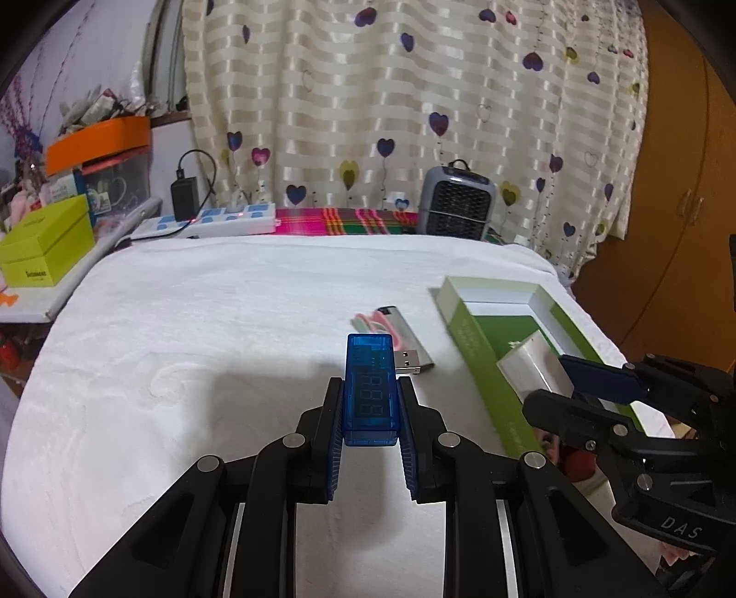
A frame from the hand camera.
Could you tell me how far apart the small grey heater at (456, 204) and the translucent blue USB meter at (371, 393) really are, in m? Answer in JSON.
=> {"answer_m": 0.371}
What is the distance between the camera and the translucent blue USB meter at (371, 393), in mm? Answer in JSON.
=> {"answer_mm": 105}
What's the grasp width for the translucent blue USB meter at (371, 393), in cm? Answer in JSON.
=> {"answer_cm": 2.1}
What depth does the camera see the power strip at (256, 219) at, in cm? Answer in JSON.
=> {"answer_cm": 39.4}
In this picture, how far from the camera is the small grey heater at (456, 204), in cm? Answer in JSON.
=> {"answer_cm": 39.2}
